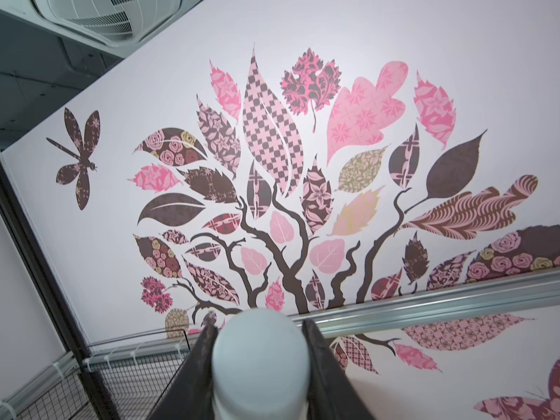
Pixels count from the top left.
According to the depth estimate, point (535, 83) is 0.31 metres from the camera.
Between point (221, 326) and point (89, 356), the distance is 0.39 metres.
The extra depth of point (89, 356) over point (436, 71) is 0.26 metres.
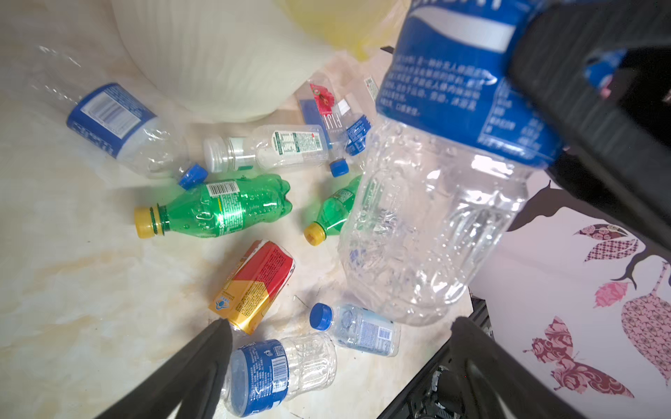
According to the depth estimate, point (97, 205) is 0.24 metres from the camera.
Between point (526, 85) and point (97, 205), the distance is 0.35 metres.
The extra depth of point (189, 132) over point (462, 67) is 0.23 metres.
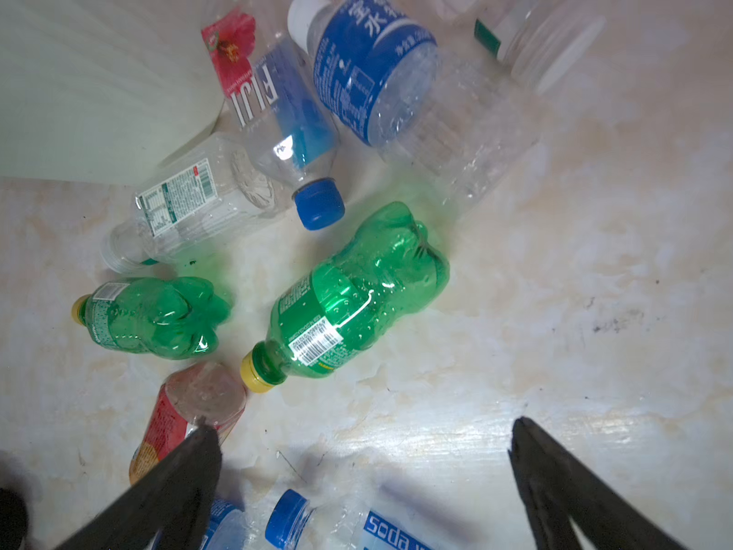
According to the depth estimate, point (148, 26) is 0.18 metres from the camera.
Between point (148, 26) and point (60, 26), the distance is 0.05 metres.
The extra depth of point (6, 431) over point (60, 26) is 0.28 metres.
